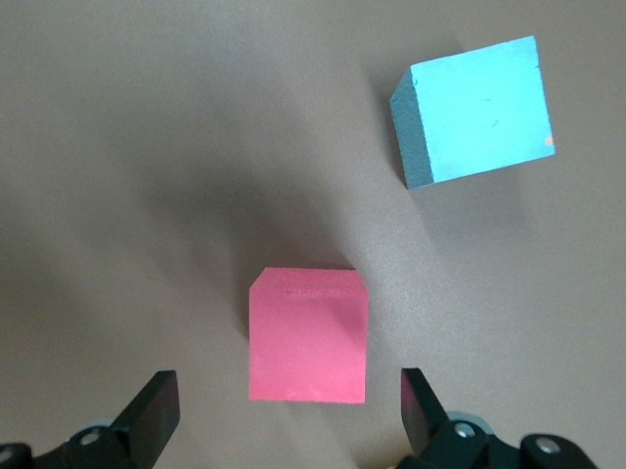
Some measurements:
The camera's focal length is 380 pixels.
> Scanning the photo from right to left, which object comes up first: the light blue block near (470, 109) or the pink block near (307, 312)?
the light blue block
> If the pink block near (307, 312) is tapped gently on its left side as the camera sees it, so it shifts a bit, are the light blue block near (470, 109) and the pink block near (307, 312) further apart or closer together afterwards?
closer together
